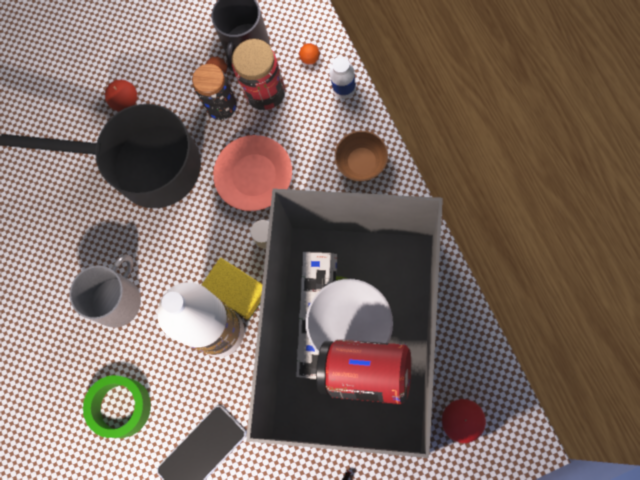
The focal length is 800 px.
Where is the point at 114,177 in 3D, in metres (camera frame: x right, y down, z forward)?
(-0.381, -0.116, 1.482)

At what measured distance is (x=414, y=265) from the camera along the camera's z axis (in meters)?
1.405

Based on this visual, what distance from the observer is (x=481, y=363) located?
1.356 m

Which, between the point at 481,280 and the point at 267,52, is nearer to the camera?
the point at 267,52

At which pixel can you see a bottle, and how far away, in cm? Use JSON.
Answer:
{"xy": [200, 320], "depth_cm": 115.8}

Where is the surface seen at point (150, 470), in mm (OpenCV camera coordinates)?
(-289, 393, 1363)

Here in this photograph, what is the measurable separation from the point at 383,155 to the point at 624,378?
1094mm

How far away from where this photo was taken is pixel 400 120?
7.715ft

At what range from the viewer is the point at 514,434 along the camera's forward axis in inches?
52.11

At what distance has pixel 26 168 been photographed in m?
1.523

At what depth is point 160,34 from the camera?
5.140ft

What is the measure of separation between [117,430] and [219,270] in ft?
1.040

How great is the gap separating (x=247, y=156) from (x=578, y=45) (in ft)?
4.331

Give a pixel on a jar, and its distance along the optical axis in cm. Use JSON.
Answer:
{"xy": [214, 91], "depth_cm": 139.4}

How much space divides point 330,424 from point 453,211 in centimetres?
106.2

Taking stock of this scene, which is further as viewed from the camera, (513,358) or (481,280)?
(481,280)

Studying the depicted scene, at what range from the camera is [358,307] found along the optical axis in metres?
1.294

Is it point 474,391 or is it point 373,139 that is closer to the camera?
point 474,391

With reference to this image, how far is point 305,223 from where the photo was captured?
140.3cm
